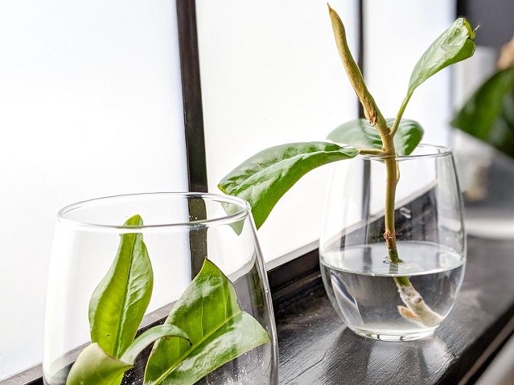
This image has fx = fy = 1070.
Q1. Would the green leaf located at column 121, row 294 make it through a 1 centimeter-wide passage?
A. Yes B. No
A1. B. No

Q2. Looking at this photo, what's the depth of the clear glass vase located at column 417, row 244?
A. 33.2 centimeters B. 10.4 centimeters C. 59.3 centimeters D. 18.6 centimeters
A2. C. 59.3 centimeters

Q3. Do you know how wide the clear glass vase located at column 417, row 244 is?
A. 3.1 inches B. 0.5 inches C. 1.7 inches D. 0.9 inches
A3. A. 3.1 inches

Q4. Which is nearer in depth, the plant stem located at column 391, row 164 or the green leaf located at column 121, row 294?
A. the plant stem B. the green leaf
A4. B. the green leaf

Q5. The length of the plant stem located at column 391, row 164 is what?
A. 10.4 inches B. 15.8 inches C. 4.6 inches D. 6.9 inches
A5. D. 6.9 inches

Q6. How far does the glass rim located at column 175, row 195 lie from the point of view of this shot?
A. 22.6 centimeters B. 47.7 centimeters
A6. B. 47.7 centimeters

